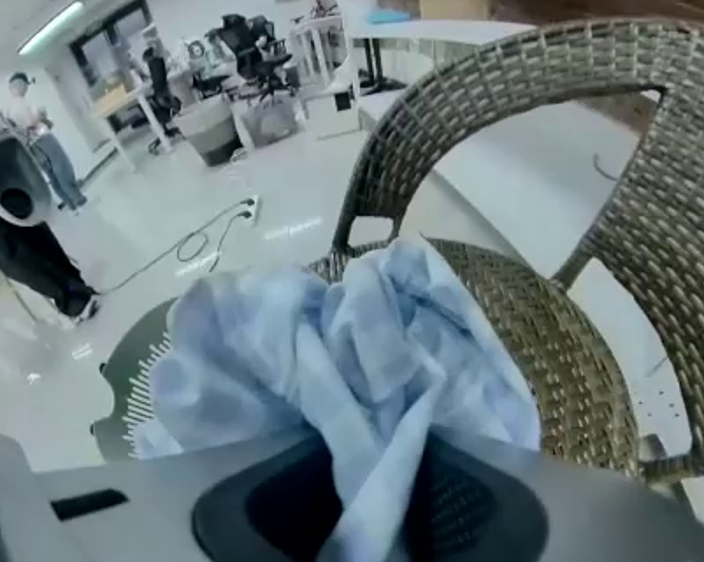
[request] Depth of pixel 545,97 from the viewer?
[reply] 0.194 m
[request] Range to pixel 213,180?
[reply] 1.620 m
[request] Could you estimate how far pixel 267,229 is from the camera?
[reply] 1.107 m
[request] For my depth test, please say which of pixel 297,241 and pixel 569,366 is the farther object.
[reply] pixel 297,241
[request] Am I right that pixel 241,88 is closer to the camera than pixel 181,136, or not? Answer yes or no.
[reply] no
[request] Could you work out the distance between pixel 545,97 and pixel 241,88?
[reply] 4.782 m
